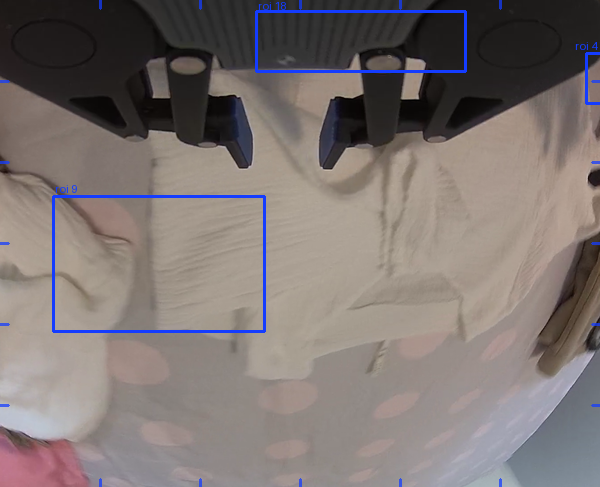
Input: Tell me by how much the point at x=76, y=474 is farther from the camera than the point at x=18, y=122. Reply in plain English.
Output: Something like 23 cm.
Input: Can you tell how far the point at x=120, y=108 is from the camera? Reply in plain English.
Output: I'd estimate 7 cm.
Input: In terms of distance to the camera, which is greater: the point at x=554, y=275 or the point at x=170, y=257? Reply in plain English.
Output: The point at x=554, y=275 lies farther out.
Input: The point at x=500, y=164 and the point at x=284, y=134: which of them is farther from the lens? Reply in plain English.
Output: Farther: the point at x=500, y=164
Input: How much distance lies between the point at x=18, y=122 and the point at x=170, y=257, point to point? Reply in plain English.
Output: About 16 cm.
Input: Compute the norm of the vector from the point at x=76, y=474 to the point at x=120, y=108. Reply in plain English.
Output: Best guess: 67 cm.
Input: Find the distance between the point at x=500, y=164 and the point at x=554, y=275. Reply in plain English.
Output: The distance is about 25 cm.
